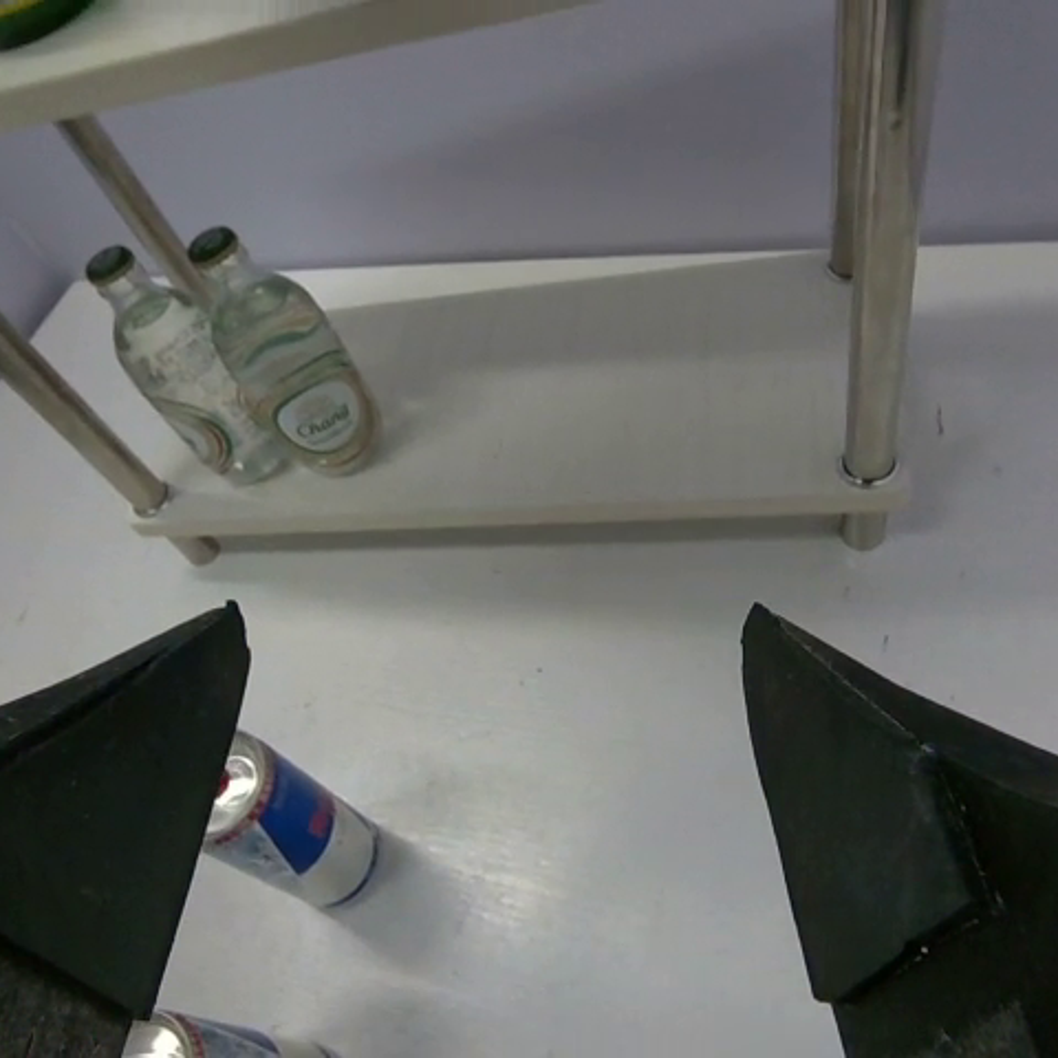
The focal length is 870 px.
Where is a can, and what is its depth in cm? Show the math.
Location: (278, 827)
Opposite edges: (266, 880), (314, 783)
Apparent size = √((314 − 266)² + (880 − 783)²) = 108 px
Real size ≈ 4.7 cm
Distance = focal length × real size ÷ apparent size = 870 × 4.7 ÷ 108 = 37.9 cm
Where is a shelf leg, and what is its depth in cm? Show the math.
Location: (887, 274)
Opposite edges: (855, 240), (917, 244)
Apparent size = √((917 − 855)² + (244 − 240)²) = 62 px
Real size ≈ 2.3 cm
Distance = focal length × real size ÷ apparent size = 870 × 2.3 ÷ 62 = 32.3 cm
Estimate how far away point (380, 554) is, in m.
0.60
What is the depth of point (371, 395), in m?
0.55
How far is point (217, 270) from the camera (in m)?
0.44
